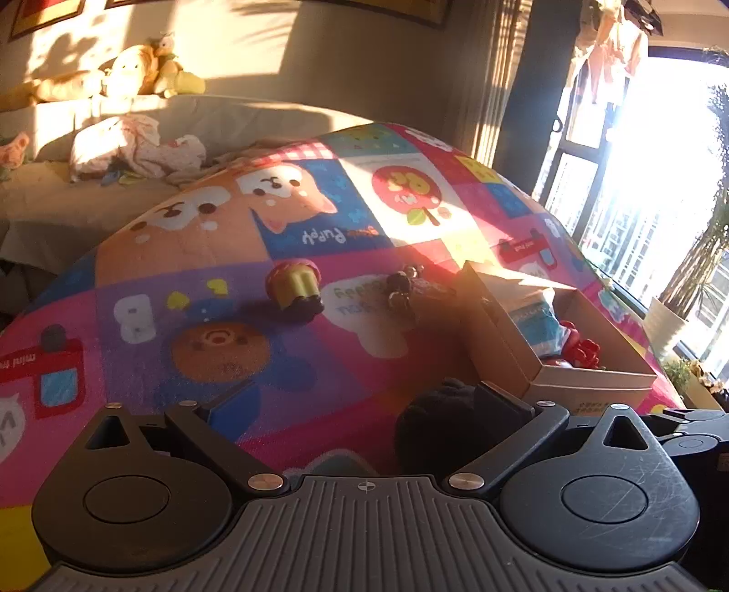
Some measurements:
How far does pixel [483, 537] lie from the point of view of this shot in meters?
0.042
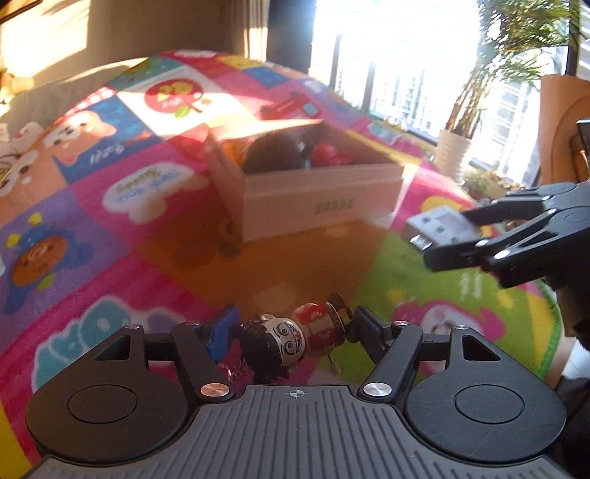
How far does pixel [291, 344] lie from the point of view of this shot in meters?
0.122
